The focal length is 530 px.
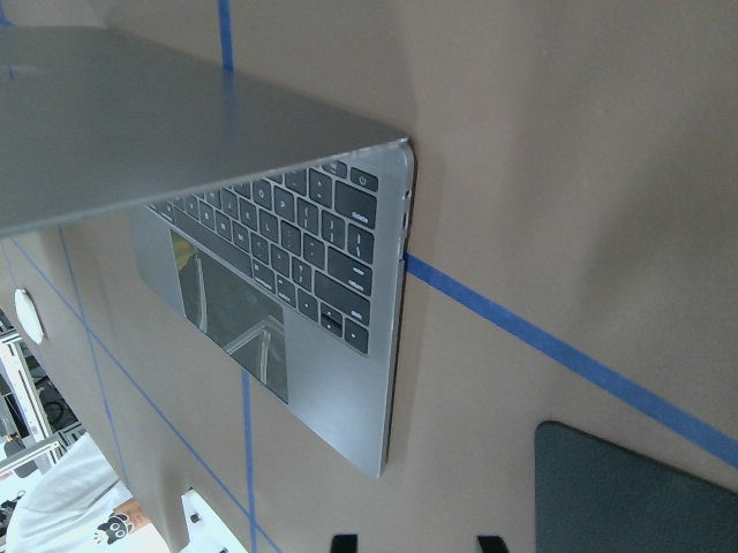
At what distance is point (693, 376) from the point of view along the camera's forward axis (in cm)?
17.2

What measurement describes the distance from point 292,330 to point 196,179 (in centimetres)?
18.4

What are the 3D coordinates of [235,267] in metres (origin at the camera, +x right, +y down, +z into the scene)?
(-0.088, -0.004, 0.353)

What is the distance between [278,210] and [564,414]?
0.176 meters

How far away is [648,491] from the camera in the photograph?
19.8 centimetres

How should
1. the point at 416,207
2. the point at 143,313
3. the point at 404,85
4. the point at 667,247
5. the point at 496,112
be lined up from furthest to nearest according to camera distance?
the point at 143,313, the point at 416,207, the point at 404,85, the point at 496,112, the point at 667,247

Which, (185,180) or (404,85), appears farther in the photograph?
(404,85)

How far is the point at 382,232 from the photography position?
242mm

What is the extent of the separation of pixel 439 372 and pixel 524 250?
86 millimetres

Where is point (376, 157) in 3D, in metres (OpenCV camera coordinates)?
(0.003, -0.050, 0.227)

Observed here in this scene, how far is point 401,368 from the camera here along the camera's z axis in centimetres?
28.1

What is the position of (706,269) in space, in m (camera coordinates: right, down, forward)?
(0.100, -0.002, 0.158)

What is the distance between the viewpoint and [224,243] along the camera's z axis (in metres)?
0.352

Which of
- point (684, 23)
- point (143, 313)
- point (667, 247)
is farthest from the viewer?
point (143, 313)

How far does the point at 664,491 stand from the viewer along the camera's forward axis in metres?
0.194

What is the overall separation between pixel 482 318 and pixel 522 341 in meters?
0.020

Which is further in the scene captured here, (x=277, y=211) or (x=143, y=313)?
(x=143, y=313)

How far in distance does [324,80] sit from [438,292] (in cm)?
10.7

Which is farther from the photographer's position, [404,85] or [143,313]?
[143,313]

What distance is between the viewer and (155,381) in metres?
0.608

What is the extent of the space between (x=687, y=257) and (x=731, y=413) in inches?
2.10

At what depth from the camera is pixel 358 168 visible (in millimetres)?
237

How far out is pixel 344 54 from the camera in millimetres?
222
